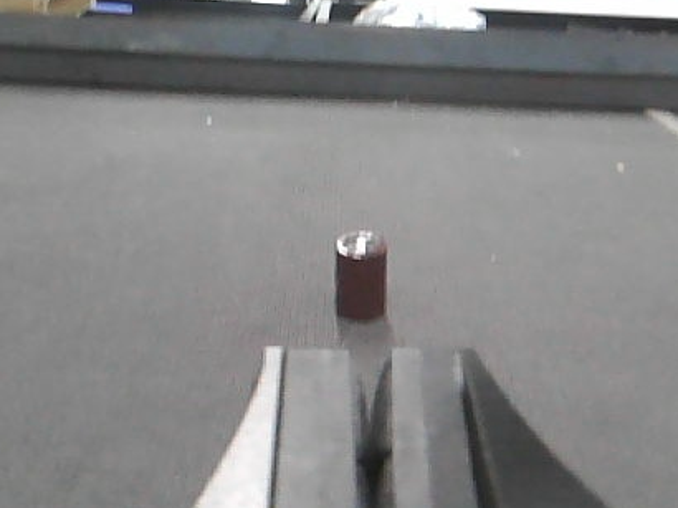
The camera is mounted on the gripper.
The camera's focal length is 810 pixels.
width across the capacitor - 2.8 centimeters
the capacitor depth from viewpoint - 45.2 centimeters
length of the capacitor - 5.1 centimeters
